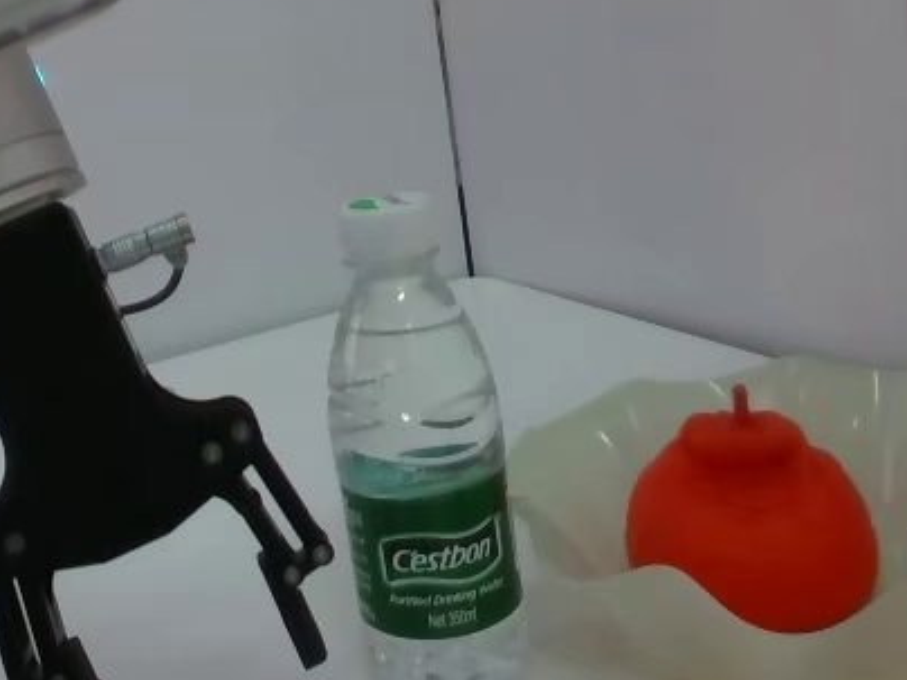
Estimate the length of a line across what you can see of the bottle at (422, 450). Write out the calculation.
True span ≈ 5.7 cm
Endpoints: (337, 463), (502, 439)
Span in the image = √((502 − 337)² + (463 − 439)²) = 167 px
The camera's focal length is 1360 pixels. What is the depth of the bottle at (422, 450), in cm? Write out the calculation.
Distance from the camera = focal length × true span ÷ span in the image = 1360 × 5.7 ÷ 167 = 46.4 cm
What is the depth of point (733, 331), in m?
0.796
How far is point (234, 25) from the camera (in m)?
0.924
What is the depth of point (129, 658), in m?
0.549
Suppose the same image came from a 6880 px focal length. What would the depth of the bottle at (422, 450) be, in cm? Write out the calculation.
Distance from the camera = focal length × true span ÷ span in the image = 6880 × 5.7 ÷ 167 = 234.8 cm
